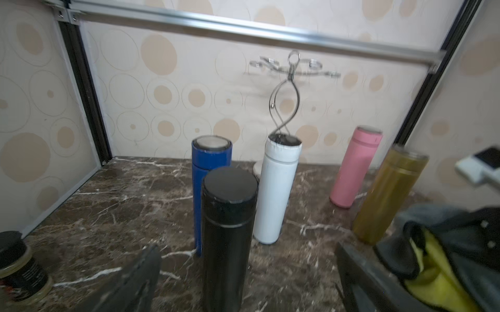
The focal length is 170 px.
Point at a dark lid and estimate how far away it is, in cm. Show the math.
Pixel: (230, 186)
Edges: (225, 224), (232, 167)
Size in the image = sqrt((232 - 225)**2 + (224 - 167)**2) = 57 px
Physical size ~ 6.1 cm
Distance from the camera = focal length * physical size / size in the image = 170 * 6.1 / 57 = 18.2 cm
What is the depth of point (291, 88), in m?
0.64
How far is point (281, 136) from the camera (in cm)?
32.6
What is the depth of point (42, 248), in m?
0.33
